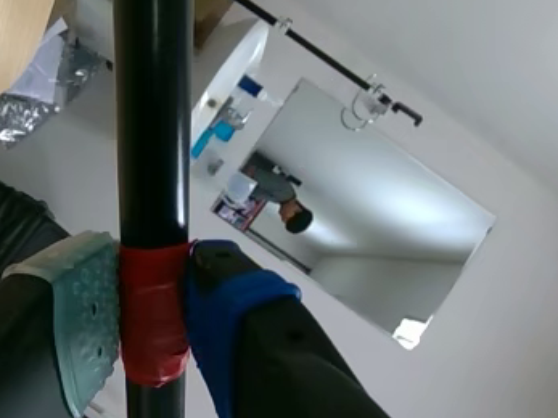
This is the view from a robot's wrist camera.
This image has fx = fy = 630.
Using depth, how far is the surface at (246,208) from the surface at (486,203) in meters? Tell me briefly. Looks like 0.92 meters.
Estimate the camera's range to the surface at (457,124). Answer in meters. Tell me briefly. 2.50 meters or so.
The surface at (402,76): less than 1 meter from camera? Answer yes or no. No
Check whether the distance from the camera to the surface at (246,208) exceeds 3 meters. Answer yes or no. No
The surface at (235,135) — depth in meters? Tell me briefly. Estimated at 2.35 meters.
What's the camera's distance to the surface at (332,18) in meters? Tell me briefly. Roughly 2.35 meters from the viewpoint.
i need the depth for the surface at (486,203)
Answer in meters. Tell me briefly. Maybe 2.49 meters.
